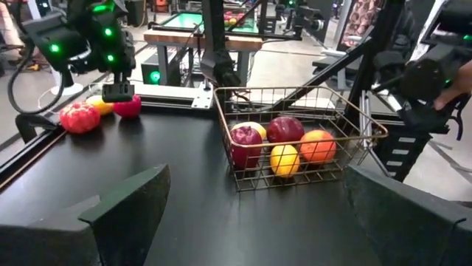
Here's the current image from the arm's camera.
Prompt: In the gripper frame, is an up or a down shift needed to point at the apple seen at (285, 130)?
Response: Down.

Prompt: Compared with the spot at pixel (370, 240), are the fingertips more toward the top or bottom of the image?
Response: Top.

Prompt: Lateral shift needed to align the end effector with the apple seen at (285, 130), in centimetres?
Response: Right 8.9 cm.

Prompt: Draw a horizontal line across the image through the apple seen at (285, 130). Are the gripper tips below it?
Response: Yes.

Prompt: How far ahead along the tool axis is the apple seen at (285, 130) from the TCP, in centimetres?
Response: 37.8 cm.

